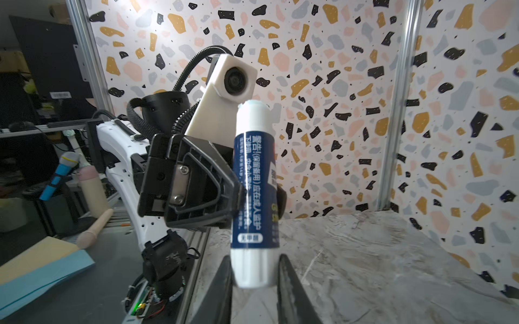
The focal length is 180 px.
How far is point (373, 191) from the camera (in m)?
0.77
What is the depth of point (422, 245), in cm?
55.0
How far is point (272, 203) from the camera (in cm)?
9.2
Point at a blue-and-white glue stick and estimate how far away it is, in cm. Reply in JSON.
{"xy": [255, 240], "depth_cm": 8.3}
